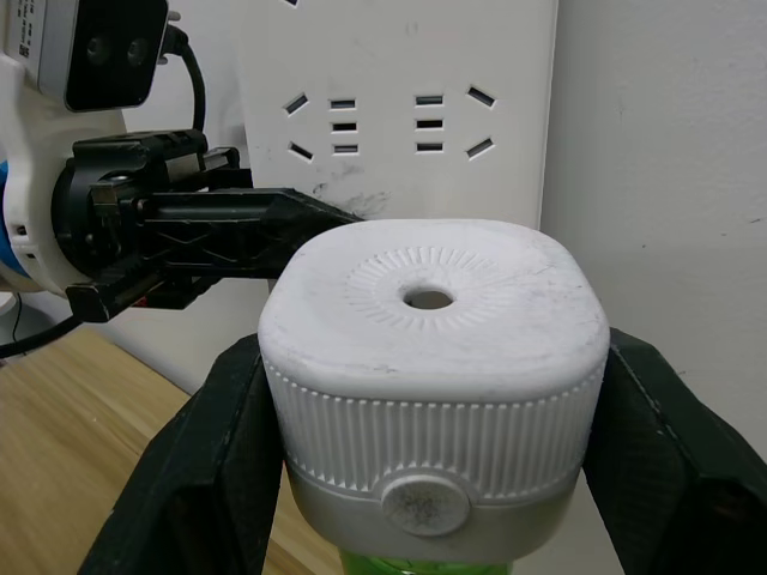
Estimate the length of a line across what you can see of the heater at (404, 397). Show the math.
Physical size ~ 5.0 cm
Endpoints: (272, 397), (598, 397)
Size in the image = 598 - 272 = 326 px
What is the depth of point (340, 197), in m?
0.140
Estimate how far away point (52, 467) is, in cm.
38.7
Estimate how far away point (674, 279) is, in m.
0.165
